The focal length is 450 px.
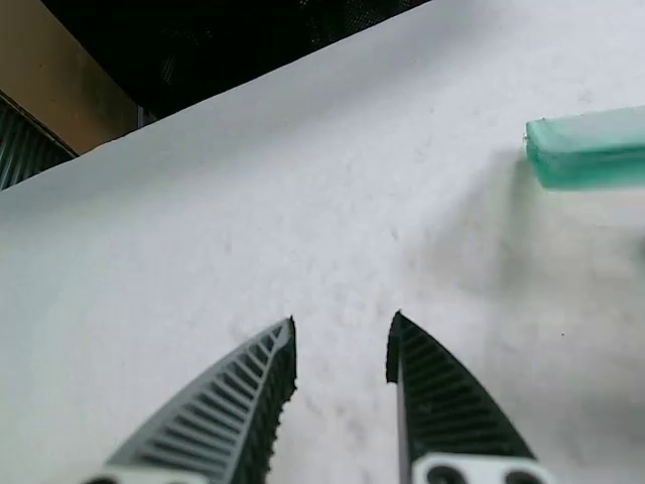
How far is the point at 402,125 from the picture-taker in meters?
0.32

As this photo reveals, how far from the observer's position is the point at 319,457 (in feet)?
0.66

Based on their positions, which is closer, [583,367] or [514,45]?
[583,367]

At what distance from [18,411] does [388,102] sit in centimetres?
31.2

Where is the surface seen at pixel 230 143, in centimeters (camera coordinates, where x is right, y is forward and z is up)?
(-7.4, 36.2, 8.2)

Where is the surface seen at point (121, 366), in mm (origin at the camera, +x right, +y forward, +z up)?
(-117, 264, -69)

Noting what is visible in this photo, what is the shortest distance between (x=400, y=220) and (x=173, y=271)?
14.9cm

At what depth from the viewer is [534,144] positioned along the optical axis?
0.24m

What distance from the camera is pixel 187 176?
0.35 metres

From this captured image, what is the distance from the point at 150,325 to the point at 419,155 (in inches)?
7.80

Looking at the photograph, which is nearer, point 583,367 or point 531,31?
point 583,367

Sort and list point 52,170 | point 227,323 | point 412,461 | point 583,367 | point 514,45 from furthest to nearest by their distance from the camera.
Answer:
point 52,170, point 514,45, point 227,323, point 583,367, point 412,461

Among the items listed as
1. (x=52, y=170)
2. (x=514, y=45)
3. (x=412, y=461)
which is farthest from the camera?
(x=52, y=170)

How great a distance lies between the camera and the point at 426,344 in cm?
11.9

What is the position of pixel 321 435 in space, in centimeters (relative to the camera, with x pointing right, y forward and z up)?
(-0.1, 20.7, -8.6)

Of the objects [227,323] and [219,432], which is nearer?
[219,432]

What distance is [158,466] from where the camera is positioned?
7.8 cm

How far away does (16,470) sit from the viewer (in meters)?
0.24

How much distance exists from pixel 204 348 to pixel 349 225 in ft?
0.36

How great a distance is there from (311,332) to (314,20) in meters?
0.42

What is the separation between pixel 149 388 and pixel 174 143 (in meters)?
0.22

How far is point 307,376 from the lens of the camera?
0.23 metres

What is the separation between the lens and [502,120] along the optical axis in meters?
0.29
